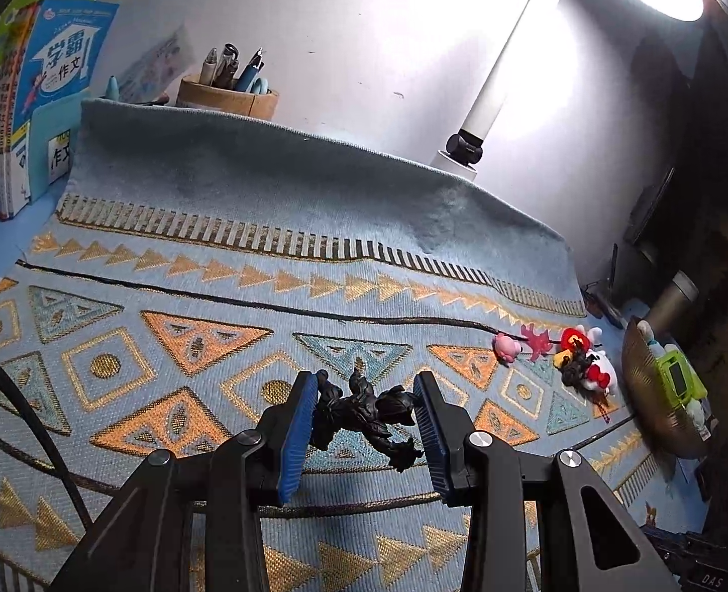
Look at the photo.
Point to the lamp post.
(491, 81)
Checking: how far is pixel (492, 203) from pixel (358, 123)? Round it. Tell me briefly.
It's about 17 cm.
Where in the image do you see the patterned blue rug, and how far from the camera (in cm)?
(175, 276), 18 cm
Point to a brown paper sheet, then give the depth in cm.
I can't tell, because I don't see any brown paper sheet.
Locate the pen holder and estimate the distance from the camera (cm).
(228, 95), 18 cm
Distance to pixel (198, 121) exceeds distance to pixel (533, 473) by how much? Round it. Tell me briefly.
11 cm more distance.
At what distance from the camera does the black spiky figurine appear? Round it. Tell me briefly.
Somewhere near 11 cm.
